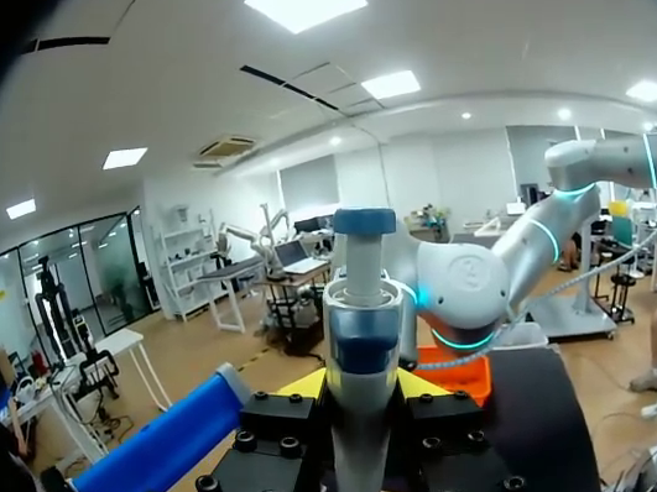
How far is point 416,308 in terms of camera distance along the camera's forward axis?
27.4cm

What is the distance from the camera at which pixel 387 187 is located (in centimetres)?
522.0

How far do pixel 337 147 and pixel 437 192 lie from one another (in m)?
2.203

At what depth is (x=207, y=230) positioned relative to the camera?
15.853 feet

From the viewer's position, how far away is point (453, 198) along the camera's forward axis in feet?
15.109

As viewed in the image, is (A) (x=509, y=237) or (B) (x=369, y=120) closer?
(A) (x=509, y=237)

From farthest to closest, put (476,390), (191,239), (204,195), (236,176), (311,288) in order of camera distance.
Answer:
(236,176), (204,195), (191,239), (311,288), (476,390)

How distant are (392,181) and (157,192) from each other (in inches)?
182.22

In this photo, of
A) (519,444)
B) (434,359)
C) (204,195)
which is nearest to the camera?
(519,444)

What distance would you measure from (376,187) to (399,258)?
5284 millimetres

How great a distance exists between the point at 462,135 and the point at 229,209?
501.3 centimetres

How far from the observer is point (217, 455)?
1108 millimetres

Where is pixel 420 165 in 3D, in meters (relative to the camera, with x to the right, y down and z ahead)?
(1.760, -1.639, 4.807)

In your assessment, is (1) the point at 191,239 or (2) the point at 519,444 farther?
(1) the point at 191,239

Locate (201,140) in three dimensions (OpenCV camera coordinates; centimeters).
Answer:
(-186.1, -155.3, 326.9)

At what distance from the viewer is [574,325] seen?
4.347ft

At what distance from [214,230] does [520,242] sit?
523.9cm

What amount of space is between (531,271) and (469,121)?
474.5 cm

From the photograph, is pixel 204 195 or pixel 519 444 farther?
pixel 204 195

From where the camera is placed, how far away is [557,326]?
4.641ft

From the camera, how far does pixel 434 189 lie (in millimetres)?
4744

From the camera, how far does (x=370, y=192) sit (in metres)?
5.431

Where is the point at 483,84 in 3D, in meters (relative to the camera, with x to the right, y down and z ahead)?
(1.876, -2.162, 2.476)
